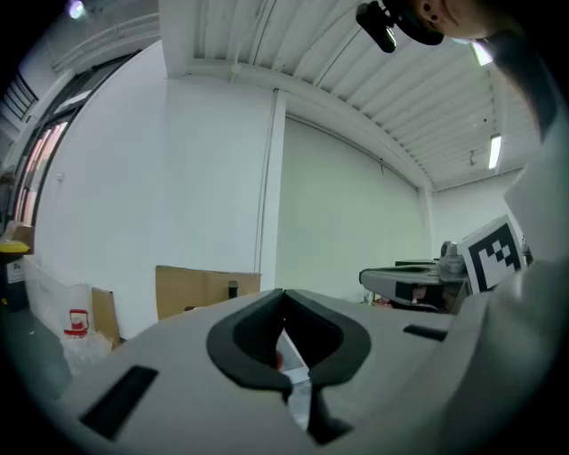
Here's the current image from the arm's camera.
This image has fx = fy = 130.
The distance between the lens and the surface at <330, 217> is 128.6 cm.
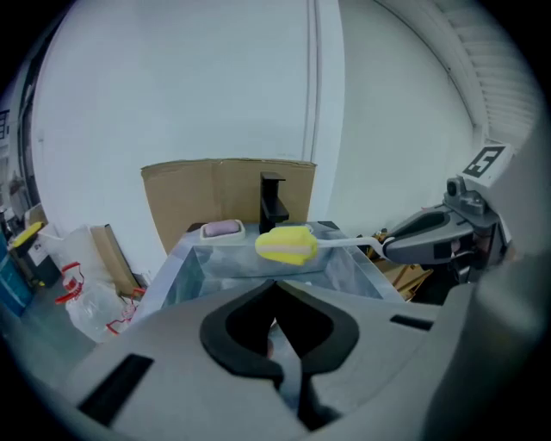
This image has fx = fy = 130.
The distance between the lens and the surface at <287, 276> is 40.0 cm.
